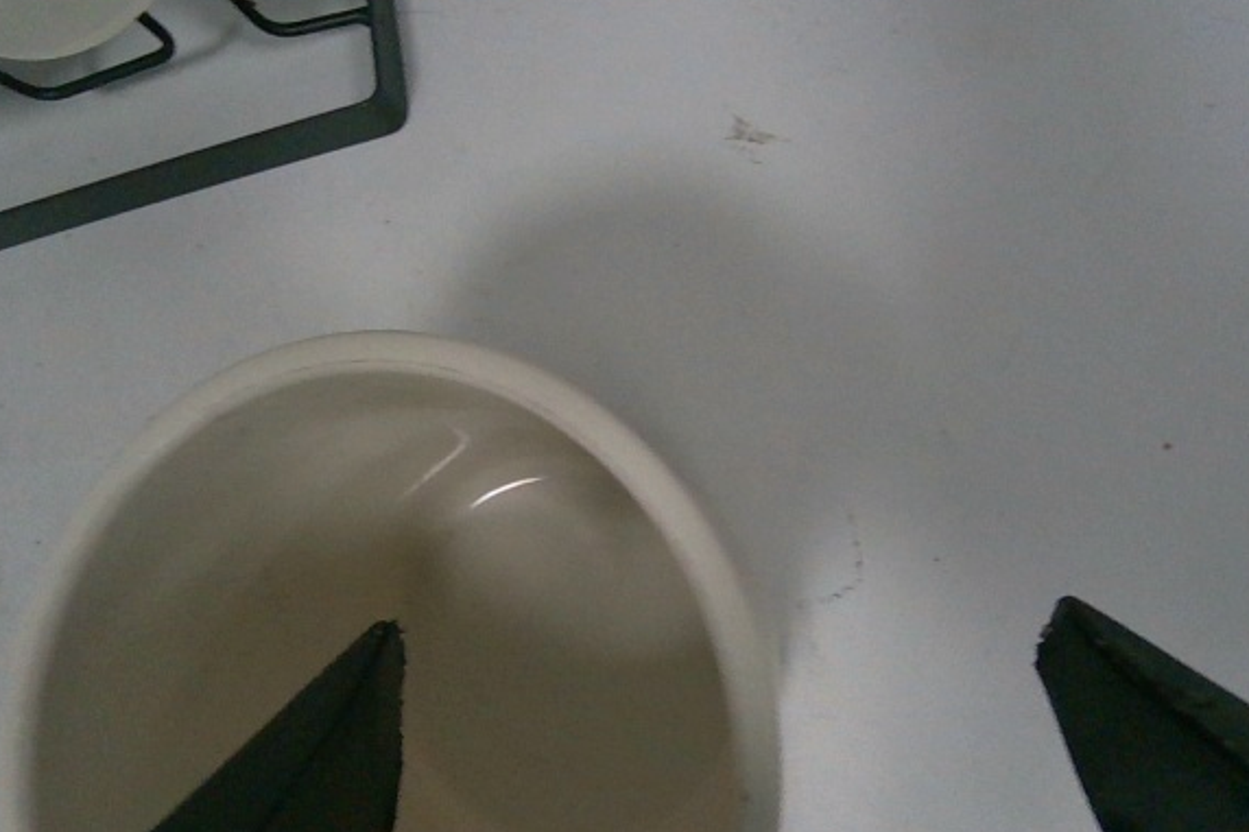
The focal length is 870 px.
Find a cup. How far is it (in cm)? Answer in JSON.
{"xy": [562, 758], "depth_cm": 17.1}
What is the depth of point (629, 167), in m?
0.188
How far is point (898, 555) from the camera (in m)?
0.165
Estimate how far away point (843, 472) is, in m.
0.170
